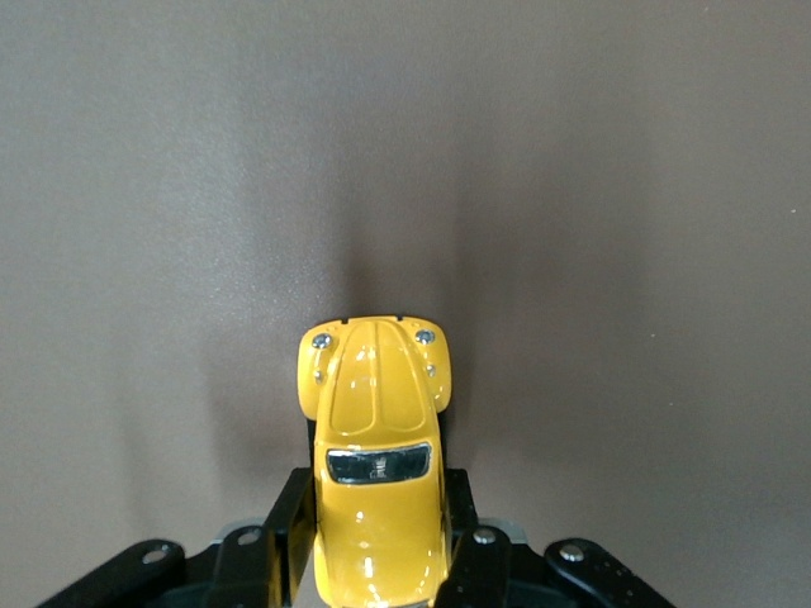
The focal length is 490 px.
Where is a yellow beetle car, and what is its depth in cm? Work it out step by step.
Pixel: (373, 373)
Endpoints: (313, 462), (442, 462)
Size in the image = 442 − 313 = 129 px
True size ≈ 3.6 cm
Depth = focal length × true size ÷ size in the image = 490 × 3.6 ÷ 129 = 13.7 cm
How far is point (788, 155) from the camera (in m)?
0.17
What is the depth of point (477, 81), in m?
0.15
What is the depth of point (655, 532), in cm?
18.7
